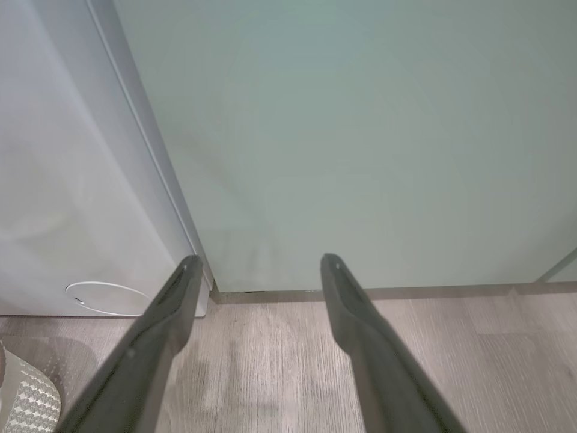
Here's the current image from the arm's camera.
is the spot at (372, 227) nearer to camera compared to the spot at (259, 30) -> Nope.
What depth would a depth sensor at the camera report for the pale green cabinet at (384, 138)? -> 22.8 cm.
Please report the distance between the lens and the spot at (32, 92). -> 16.6 cm.
Which is the more distant of the spot at (16, 384) and the spot at (64, 70)? -> The spot at (16, 384).
